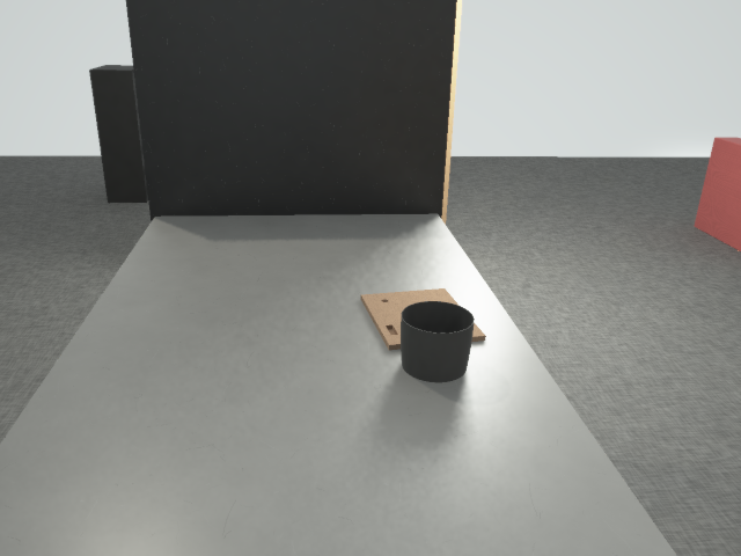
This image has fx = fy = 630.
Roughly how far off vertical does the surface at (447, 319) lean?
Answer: 2°
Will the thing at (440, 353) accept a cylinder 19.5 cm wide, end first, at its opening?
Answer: no
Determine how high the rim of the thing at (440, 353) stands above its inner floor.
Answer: 7.1 cm
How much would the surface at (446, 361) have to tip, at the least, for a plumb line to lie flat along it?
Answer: 4°
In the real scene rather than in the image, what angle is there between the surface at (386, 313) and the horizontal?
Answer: 0°
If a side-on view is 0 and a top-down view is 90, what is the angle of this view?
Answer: 23°
